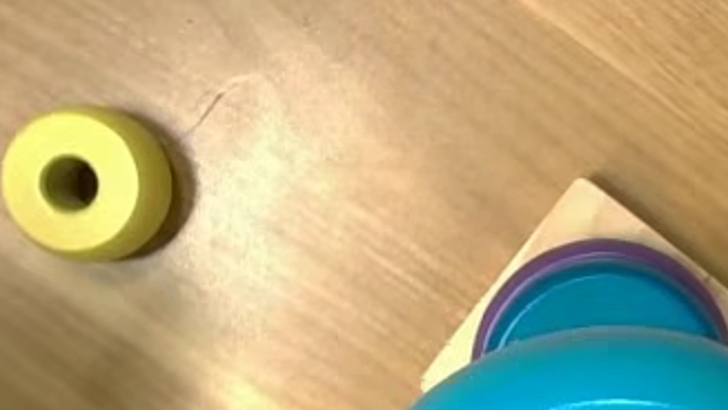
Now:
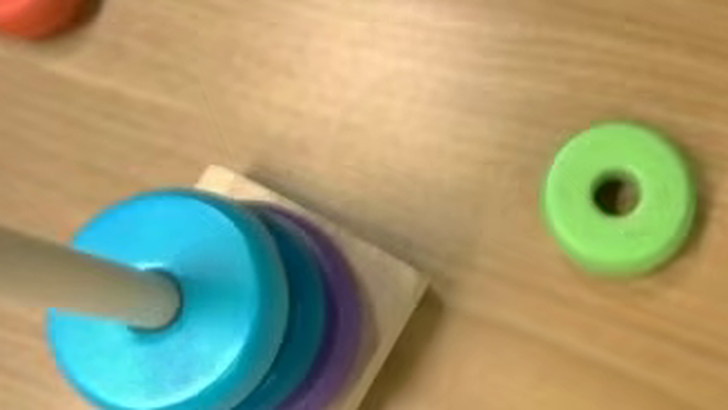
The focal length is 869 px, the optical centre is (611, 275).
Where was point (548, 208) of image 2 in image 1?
out of view
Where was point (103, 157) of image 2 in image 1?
[533, 105]
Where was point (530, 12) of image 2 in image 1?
out of view
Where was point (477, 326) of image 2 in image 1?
out of view
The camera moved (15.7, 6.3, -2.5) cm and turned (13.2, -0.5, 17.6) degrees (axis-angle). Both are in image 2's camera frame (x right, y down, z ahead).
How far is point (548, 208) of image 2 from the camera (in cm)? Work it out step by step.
Match in image 1: out of view, so can't triangulate
Depth ≈ 28.8 cm
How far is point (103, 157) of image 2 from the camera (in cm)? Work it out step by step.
Match in image 1: (533, 105)
Lens distortion: small
With the camera's turn undone = (533, 105) rotated by (-13.2, 0.5, -17.6) degrees = (525, 334)
Parallax in x = 525 − 103 = 422 px
Pixels from centre = 525 − 611 = -86 px
Depth = (focal length × move right − pixels from centre × move ahead) ÷ parallax = (869 × 15.7 − (-86) × (-2.5)) ÷ 422 = (13643.3 − 215) ÷ 422 = 13428.3 ÷ 422 = 31.8 cm
